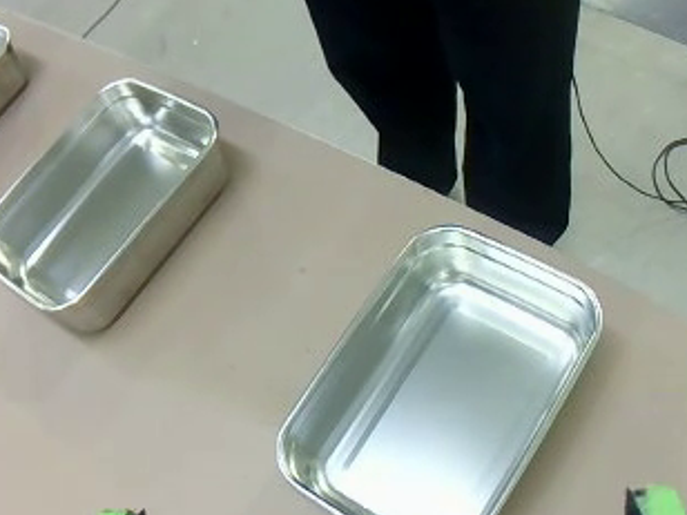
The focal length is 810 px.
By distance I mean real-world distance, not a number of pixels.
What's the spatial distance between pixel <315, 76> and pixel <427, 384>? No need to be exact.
That's roughly 1.52 meters.

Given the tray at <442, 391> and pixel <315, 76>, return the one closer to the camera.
Closer: the tray at <442, 391>

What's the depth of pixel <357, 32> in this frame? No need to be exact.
Approximately 1.08 meters.

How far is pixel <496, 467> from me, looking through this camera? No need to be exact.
Depth: 0.46 meters.

